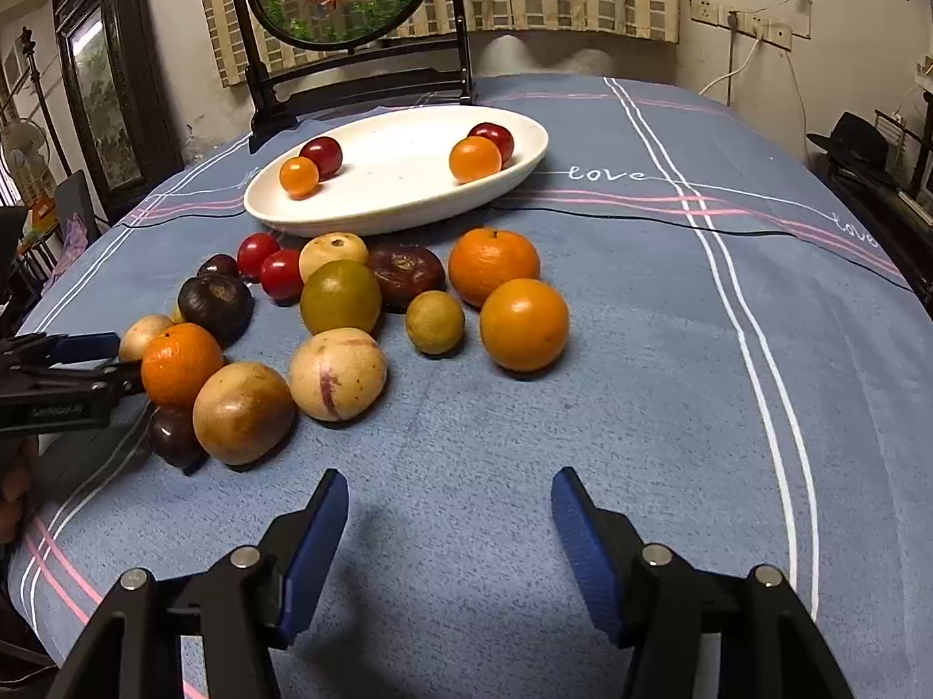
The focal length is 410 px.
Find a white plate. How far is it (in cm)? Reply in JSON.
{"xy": [396, 181], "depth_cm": 30.8}
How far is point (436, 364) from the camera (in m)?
0.178
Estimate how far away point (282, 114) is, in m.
0.539
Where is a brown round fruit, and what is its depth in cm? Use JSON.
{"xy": [242, 411], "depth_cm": 14.0}
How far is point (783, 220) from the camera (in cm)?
21.5
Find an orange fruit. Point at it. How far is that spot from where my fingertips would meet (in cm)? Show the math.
Where the fingertips would meet: pixel (455, 485), depth: about 12.9 cm
Orange fruit: pixel (484, 258), depth: about 17.9 cm
Ahead = object depth - fingertip depth = 17.9 - 12.9 = 5.0 cm
Right of the fingertips: about 1.4 cm
Down from the fingertips: about -8.8 cm
Distance = sqrt(ahead^2 + right^2 + down^2) = sqrt(5.0^2 + 1.4^2 + (-8.8)^2) = 10.2 cm
